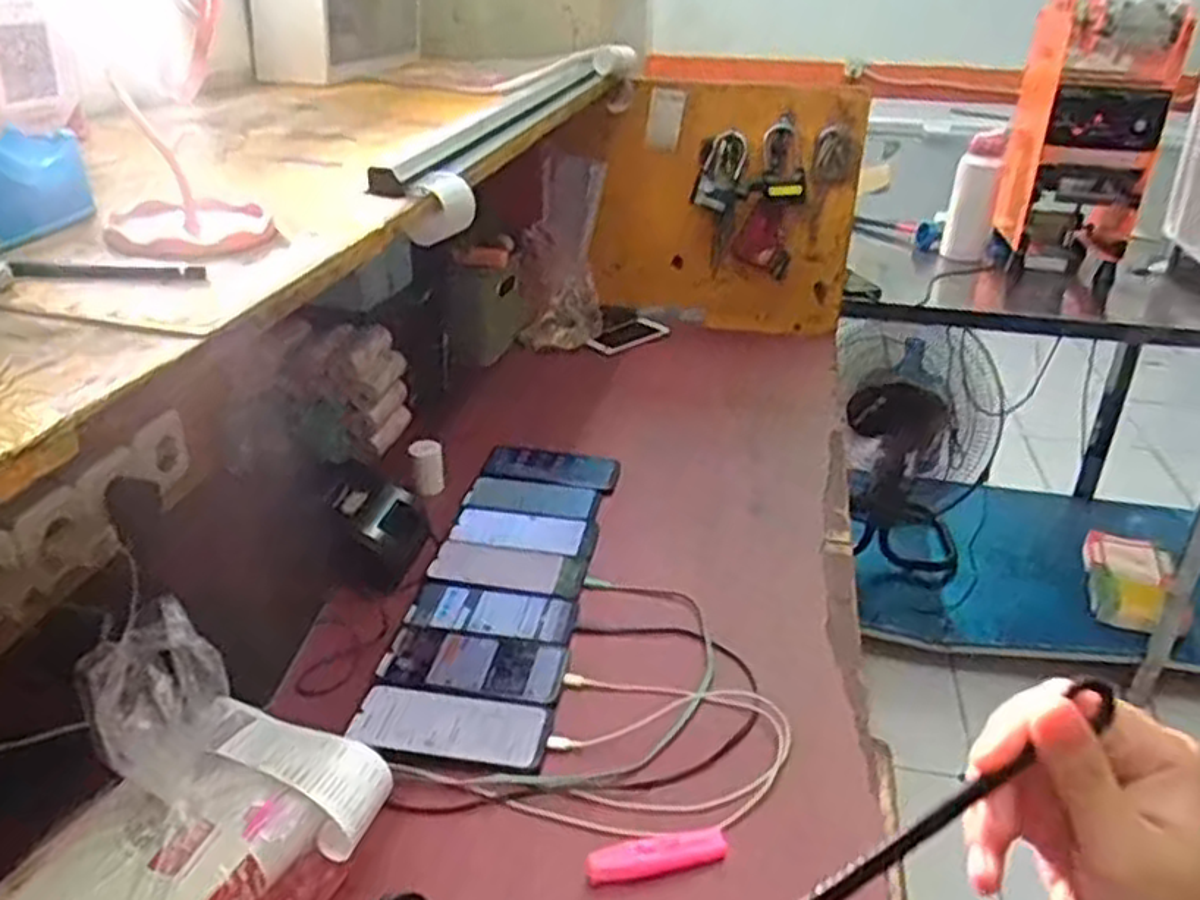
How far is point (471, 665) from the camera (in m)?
0.857
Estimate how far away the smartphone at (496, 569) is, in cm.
101.0
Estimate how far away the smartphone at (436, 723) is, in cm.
79.1
